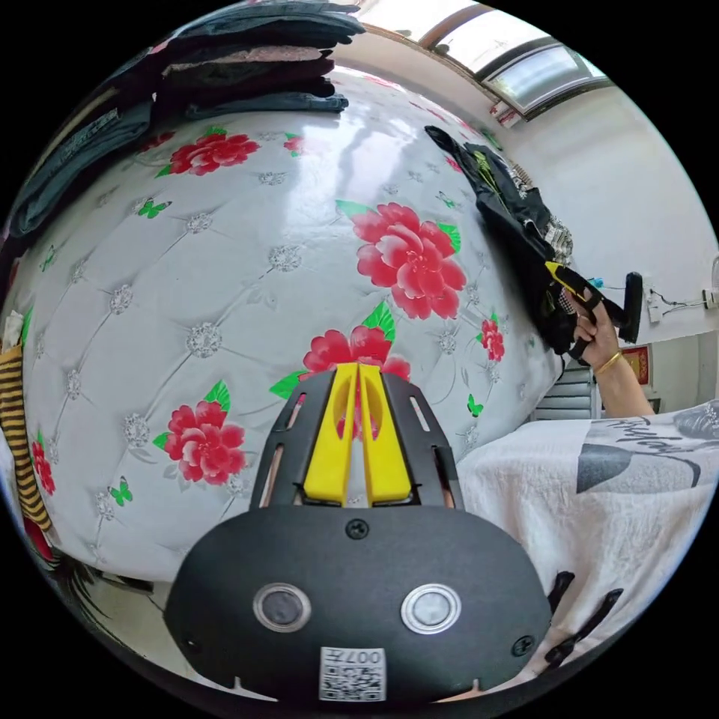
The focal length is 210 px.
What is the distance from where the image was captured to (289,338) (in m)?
0.124

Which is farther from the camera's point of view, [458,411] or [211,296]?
[458,411]

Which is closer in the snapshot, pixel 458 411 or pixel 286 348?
pixel 286 348

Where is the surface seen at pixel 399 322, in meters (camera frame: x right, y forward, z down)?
(0.029, 0.159, -0.032)

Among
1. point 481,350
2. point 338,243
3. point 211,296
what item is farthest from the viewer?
point 481,350

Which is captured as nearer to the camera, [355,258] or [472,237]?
[355,258]

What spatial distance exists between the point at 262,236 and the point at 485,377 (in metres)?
0.235

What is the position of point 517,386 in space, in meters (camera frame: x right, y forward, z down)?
(0.196, 0.222, 0.028)

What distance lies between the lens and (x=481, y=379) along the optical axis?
7.60 inches

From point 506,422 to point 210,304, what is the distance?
0.298 m

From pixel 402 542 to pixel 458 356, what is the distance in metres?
0.169

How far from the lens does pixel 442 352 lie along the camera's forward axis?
0.571 ft

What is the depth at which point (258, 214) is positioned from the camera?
123 mm

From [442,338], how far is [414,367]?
0.137ft

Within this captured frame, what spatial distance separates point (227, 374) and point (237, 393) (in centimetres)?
1.4

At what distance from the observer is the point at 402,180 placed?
19.4cm

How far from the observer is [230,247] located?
0.112 m

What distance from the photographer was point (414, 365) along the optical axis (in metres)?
0.160

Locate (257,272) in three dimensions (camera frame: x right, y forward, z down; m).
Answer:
(-0.068, 0.119, -0.059)

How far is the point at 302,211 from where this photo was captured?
0.455 ft

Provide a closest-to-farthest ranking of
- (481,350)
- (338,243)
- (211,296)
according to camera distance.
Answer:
(211,296) < (338,243) < (481,350)

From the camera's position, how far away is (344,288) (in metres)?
0.144

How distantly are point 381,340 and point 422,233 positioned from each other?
133mm
